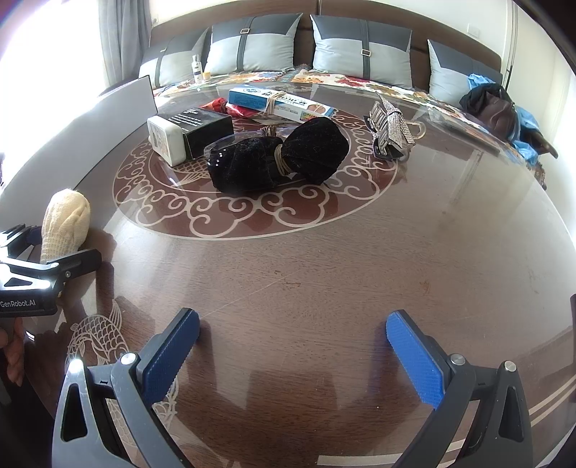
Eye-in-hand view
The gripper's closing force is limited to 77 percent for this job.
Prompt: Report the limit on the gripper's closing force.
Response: The closing force is limited to 77 percent.

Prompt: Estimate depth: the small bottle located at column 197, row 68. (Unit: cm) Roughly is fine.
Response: About 80 cm.

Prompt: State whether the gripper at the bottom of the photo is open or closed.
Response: It is open.

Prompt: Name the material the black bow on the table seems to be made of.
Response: Velvet-like fabric.

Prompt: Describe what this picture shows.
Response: An open black gripper with blue inner pads faces a glossy brown table holding a black bow, some boxes and other small items, with grey cushions on a brown seat behind it.

